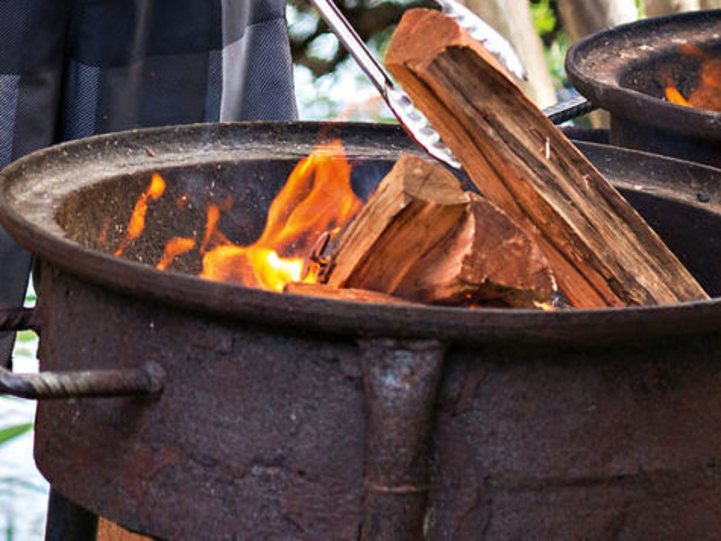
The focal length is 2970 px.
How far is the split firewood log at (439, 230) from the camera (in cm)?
230.6
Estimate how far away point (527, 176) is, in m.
2.285
